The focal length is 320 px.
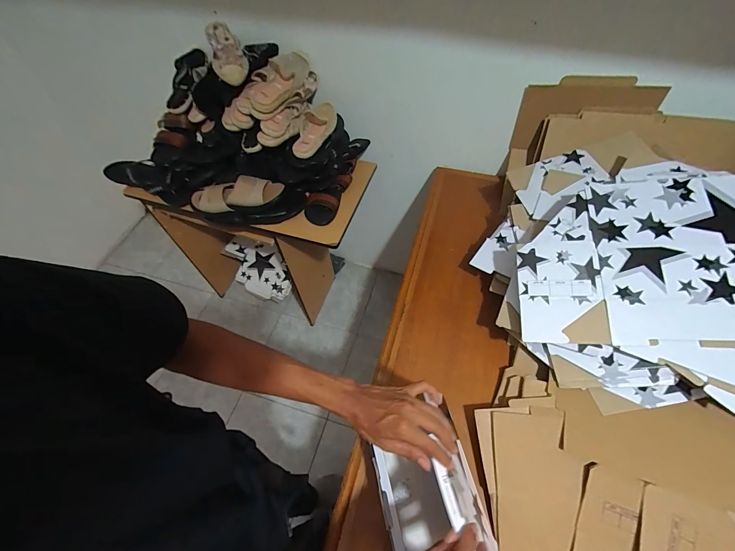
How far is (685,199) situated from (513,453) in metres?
0.575

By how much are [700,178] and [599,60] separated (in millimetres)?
351

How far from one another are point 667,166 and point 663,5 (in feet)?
1.042

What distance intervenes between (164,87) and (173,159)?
7.68 inches

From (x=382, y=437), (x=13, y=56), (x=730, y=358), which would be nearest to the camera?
(x=382, y=437)

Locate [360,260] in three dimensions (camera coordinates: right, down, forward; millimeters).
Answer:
(-40, -79, 1739)

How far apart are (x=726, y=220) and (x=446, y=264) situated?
1.720 feet

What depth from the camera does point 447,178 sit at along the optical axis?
1.067 m

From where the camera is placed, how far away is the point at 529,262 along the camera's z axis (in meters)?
0.648

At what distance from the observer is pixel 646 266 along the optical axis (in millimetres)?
590

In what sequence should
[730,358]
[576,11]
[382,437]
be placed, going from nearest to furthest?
1. [382,437]
2. [730,358]
3. [576,11]

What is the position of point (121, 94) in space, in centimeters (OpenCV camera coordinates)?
(-75.4, -55.6, 99.0)

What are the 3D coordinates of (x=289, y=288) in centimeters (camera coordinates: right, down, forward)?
(-34.8, 5.9, 144.1)

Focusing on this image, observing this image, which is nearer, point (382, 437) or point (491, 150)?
point (382, 437)

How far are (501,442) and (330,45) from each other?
37.71 inches

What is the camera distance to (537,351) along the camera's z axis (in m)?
0.664

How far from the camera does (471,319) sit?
781 millimetres

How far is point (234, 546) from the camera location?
306 mm

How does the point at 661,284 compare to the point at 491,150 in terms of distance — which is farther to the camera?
the point at 491,150

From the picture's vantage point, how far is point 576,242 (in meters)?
0.638

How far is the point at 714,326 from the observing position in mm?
542

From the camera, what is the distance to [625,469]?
1.769 ft

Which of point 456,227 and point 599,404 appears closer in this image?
point 599,404
